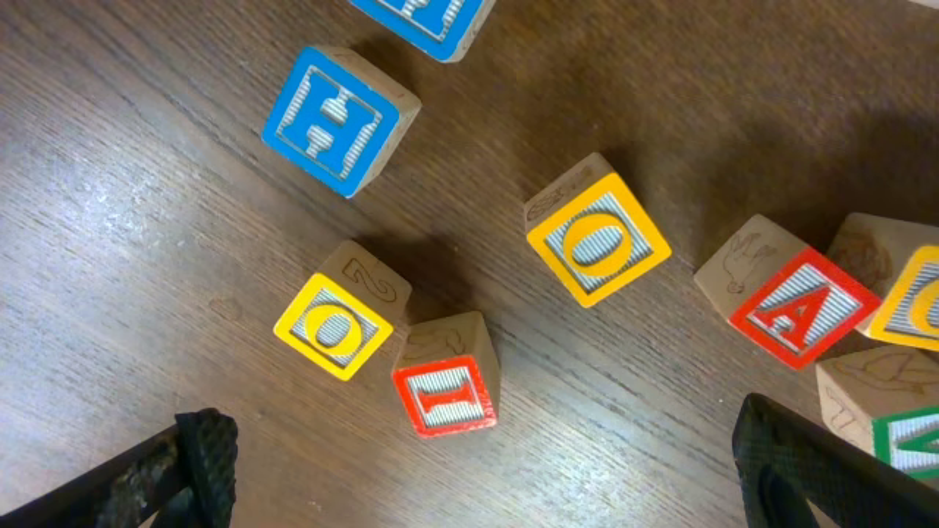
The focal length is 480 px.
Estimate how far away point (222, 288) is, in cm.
18.6
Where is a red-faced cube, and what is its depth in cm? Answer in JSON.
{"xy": [448, 371], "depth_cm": 15.5}
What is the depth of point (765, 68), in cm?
13.8
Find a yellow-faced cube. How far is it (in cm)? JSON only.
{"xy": [594, 236], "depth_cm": 13.2}
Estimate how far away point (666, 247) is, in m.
0.131
